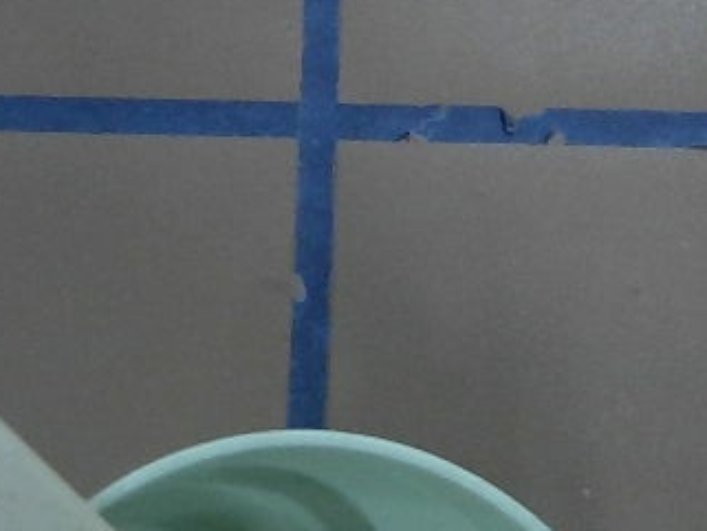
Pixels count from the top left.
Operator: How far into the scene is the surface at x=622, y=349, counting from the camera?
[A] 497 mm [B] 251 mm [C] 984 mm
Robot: B
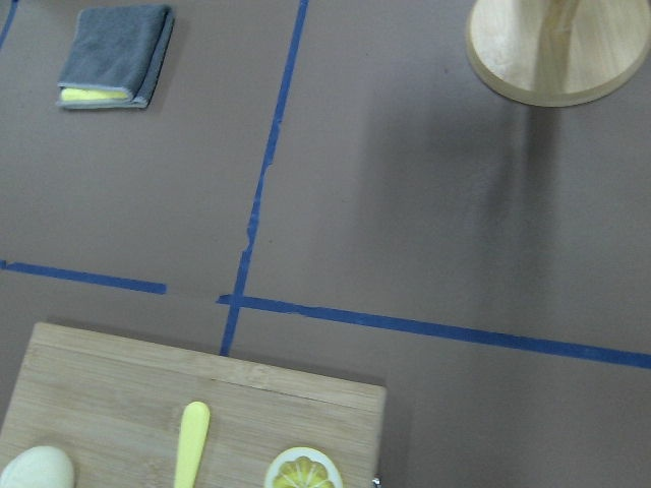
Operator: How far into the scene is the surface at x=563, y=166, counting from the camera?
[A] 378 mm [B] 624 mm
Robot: A
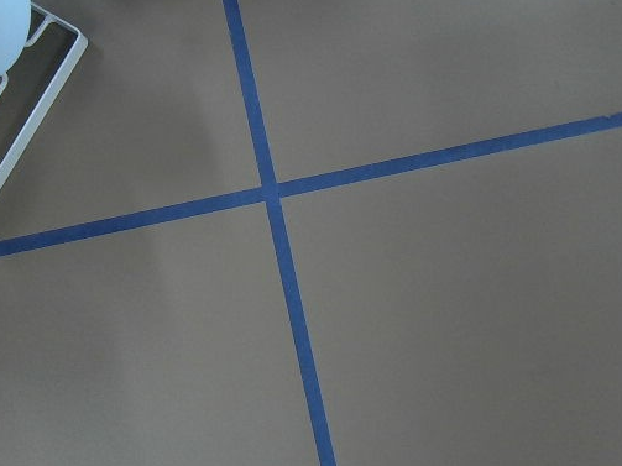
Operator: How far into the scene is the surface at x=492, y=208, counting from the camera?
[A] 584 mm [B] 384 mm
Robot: B
